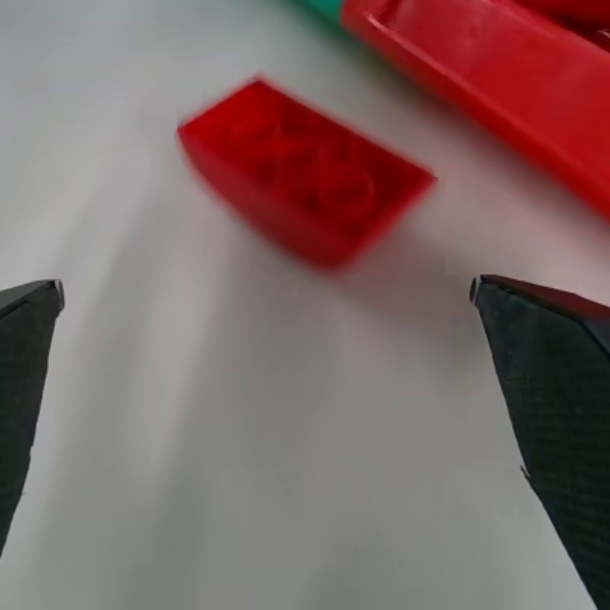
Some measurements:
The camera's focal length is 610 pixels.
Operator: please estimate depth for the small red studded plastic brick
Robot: Roughly 149 mm.
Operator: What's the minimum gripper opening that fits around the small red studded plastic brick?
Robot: Roughly 35 mm.
